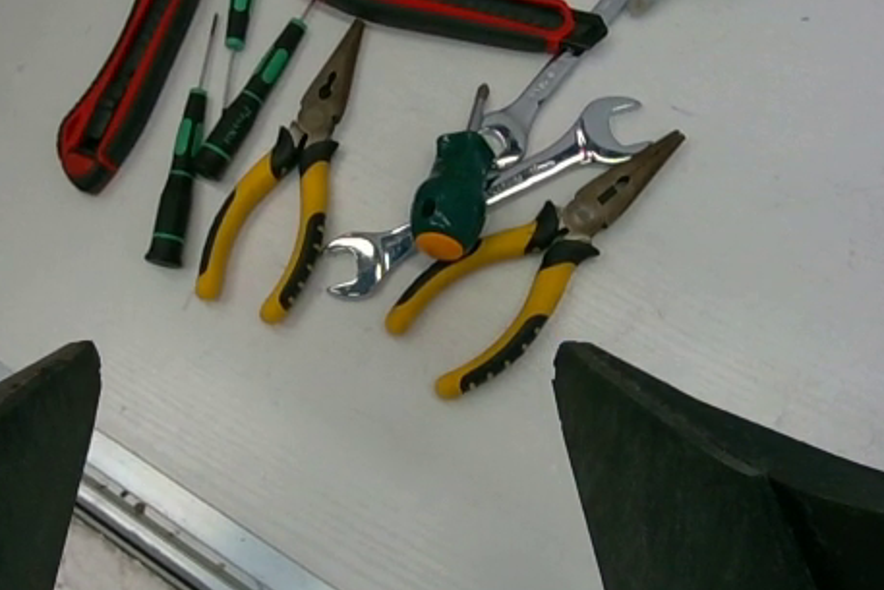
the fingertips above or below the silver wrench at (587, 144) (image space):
below
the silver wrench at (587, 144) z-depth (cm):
35.9
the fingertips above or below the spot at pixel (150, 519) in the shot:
above
